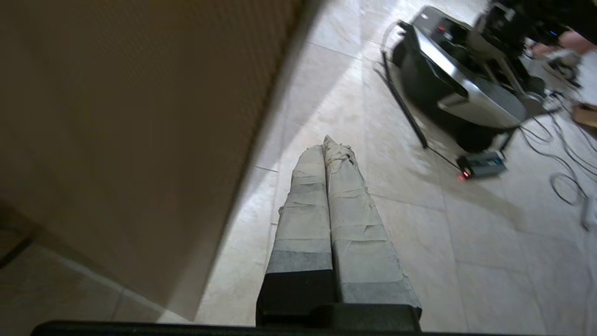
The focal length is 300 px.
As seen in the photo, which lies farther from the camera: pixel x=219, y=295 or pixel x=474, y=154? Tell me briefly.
Ranking pixel x=219, y=295 and pixel x=474, y=154 by depth, the farther comes out as pixel x=474, y=154.
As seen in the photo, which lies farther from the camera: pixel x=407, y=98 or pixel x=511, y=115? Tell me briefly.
Ranking pixel x=407, y=98 and pixel x=511, y=115 by depth, the farther comes out as pixel x=407, y=98.
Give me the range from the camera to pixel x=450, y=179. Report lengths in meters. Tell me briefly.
The depth of pixel x=450, y=179 is 1.183 meters.
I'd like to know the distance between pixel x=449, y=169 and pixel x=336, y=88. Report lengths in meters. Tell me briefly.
The Euclidean distance from pixel x=449, y=169 to pixel x=336, y=88 measures 0.576 meters.
